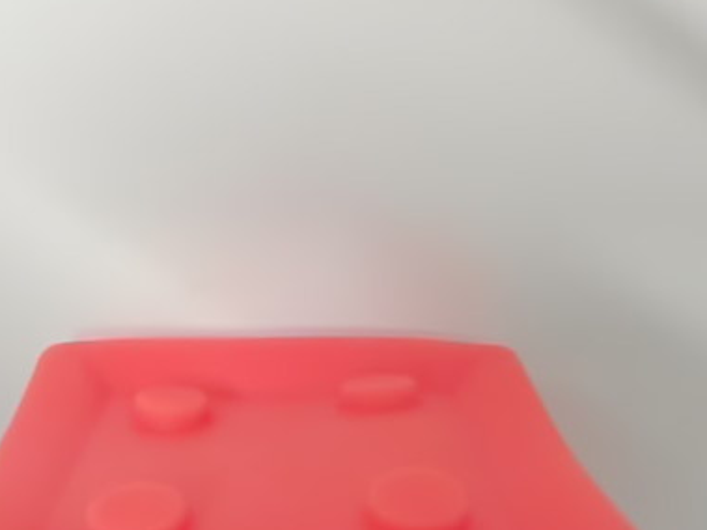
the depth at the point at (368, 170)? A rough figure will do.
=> 4 in.
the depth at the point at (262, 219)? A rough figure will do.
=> 4 in.
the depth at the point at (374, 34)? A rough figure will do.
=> 4 in.
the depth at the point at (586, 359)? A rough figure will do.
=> 4 in.
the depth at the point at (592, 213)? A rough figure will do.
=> 4 in.
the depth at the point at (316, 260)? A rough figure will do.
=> 4 in.
